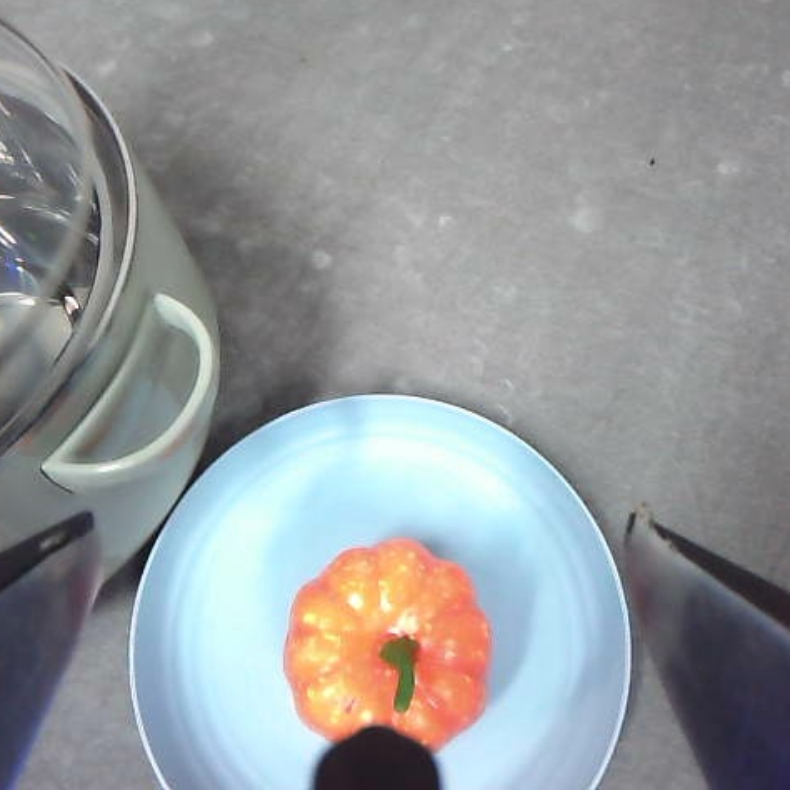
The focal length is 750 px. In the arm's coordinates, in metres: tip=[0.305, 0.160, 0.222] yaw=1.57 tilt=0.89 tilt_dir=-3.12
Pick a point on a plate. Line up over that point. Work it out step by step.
Plate: pixel (237, 559)
Spot straight below the gripper: (375, 675)
Error right in the picture ≈ -0.063 m
Error up in the picture ≈ 0.058 m
Picture right, in the arm's axes = (cos(yaw), sin(yaw)) = (cos(1.57), sin(1.57)) = (0.001, 1.000)
Picture up, in the arm's axes = (-sin(yaw), cos(yaw)) = (-1.000, 0.001)
Move = error right × picture right + error up × picture up = -0.063 × (0.001, 1.000) + 0.058 × (-1.000, 0.001) = (-0.058, -0.063) m
New position = tip + move = (0.305, 0.160) + (-0.058, -0.063) = (0.247, 0.097) m
Length of the move = √((-0.058)² + (-0.063)²) = 0.086 m
Lined up before moving (within 0.02 m)? 0.086 ≥ 0.02, so no
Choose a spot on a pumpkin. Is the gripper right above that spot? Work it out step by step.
Pumpkin: pixel (389, 645)
Spot straight below the gripper: (375, 675)
Error right in the picture ≈ 0.005 m
Error up in the picture ≈ 0.009 m
Picture right, in the arm's axes = (cos(yaw), sin(yaw)) = (cos(1.57), sin(1.57)) = (0.001, 1.000)
Picture up, in the arm's axes = (-sin(yaw), cos(yaw)) = (-1.000, 0.001)
Move = error right × picture right + error up × picture up = 0.005 × (0.001, 1.000) + 0.009 × (-1.000, 0.001) = (-0.009, 0.005) m
New position = tip + move = (0.305, 0.160) + (-0.009, 0.005) = (0.296, 0.165) m
Length of the move = √((-0.009)² + 0.005²) = 0.010 m
Lined up (within 0.02 m)? 0.010 < 0.02, so yes
